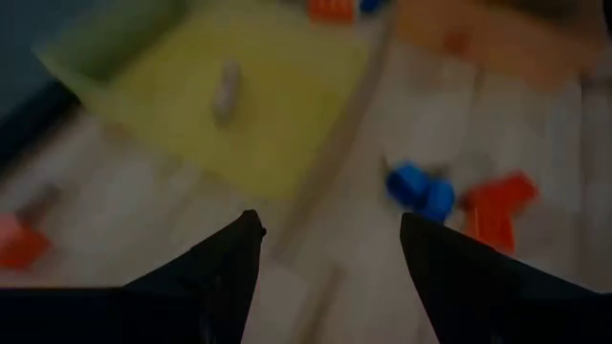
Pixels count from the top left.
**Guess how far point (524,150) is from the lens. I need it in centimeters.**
35.6 cm

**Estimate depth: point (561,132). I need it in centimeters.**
37.7 cm

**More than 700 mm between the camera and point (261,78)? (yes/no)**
no

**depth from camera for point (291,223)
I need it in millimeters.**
283 mm

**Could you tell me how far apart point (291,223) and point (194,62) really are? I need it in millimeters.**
233 mm

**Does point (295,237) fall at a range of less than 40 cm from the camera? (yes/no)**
yes

